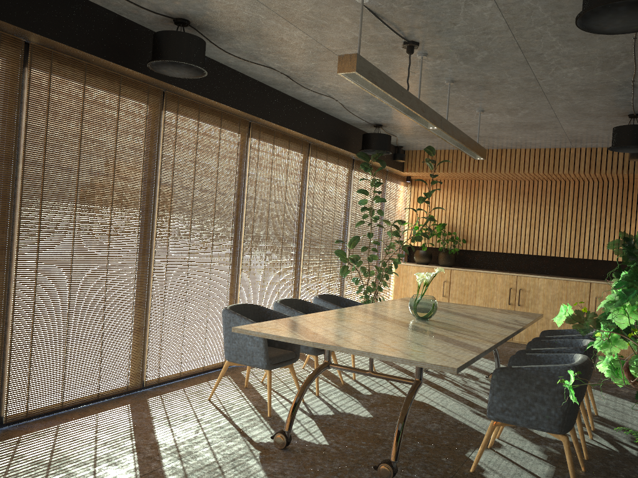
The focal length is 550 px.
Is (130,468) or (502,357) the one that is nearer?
(130,468)

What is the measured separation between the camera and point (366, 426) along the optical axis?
504cm

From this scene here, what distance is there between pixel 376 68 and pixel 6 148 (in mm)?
2901

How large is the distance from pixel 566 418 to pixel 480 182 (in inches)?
307

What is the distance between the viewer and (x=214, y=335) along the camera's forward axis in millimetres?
6540

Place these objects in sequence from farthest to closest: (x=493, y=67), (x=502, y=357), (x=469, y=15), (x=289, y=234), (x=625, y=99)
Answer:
1. (x=502, y=357)
2. (x=289, y=234)
3. (x=625, y=99)
4. (x=493, y=67)
5. (x=469, y=15)

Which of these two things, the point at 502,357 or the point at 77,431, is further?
the point at 502,357

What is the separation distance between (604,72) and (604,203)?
535 centimetres

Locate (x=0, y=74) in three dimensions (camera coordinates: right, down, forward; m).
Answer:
(-2.41, -1.25, 4.18)

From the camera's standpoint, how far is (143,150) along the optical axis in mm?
5444

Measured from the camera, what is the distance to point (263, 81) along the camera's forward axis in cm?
656

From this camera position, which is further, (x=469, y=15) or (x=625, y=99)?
(x=625, y=99)

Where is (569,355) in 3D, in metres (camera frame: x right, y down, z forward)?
(1.99, 0.92, 4.39)

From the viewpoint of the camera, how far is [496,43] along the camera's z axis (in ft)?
15.8

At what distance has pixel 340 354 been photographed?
807 centimetres

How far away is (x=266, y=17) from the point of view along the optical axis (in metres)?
4.62

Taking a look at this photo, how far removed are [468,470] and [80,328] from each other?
3.49 m

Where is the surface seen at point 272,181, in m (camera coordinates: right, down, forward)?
(-0.62, -0.77, 7.38)

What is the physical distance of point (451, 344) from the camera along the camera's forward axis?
4347 millimetres

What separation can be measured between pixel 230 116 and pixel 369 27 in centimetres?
240

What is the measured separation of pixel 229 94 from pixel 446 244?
669cm

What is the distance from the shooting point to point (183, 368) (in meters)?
6.13

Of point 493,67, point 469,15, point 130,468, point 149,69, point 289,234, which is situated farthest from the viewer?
point 289,234
